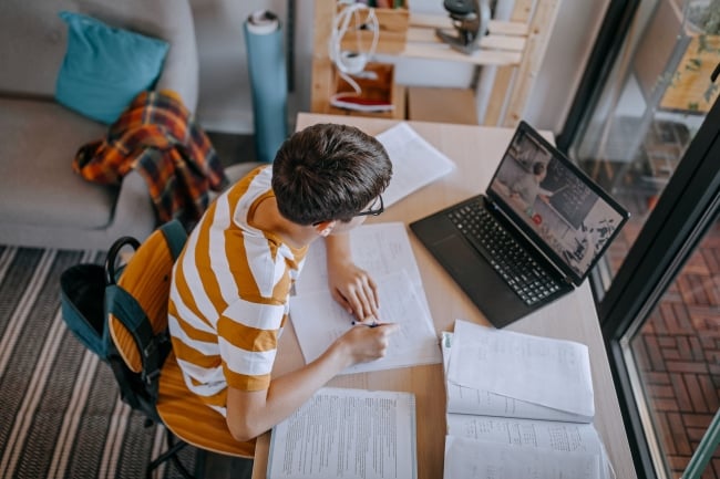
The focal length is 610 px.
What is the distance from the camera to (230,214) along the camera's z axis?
118cm

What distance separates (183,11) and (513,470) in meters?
1.78

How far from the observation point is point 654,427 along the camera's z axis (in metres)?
1.72

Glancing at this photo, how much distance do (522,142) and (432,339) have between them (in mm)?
489

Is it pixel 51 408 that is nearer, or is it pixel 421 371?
pixel 421 371

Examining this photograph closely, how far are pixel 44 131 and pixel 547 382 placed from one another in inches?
71.9

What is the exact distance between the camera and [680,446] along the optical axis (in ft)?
5.32

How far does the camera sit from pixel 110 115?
209cm

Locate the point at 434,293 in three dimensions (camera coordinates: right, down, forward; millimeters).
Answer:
(165, 120, 1336)

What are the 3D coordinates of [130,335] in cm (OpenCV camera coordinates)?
(-47, 20, 123)

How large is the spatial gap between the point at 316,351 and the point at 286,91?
4.68 ft

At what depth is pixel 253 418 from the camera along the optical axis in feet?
3.52

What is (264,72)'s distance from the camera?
2207 mm

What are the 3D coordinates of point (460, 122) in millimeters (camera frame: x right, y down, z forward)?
(395, -462, 2383)

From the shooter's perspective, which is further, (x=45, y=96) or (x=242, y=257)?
(x=45, y=96)

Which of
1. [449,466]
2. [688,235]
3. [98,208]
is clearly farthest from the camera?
[98,208]

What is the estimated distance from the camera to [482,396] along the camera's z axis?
3.79 ft

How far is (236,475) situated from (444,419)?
88 cm

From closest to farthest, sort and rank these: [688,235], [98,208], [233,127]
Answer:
1. [688,235]
2. [98,208]
3. [233,127]

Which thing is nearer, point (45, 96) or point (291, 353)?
point (291, 353)

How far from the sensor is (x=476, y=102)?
8.34 ft

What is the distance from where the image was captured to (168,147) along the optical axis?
197 cm

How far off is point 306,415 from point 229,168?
1.60 m
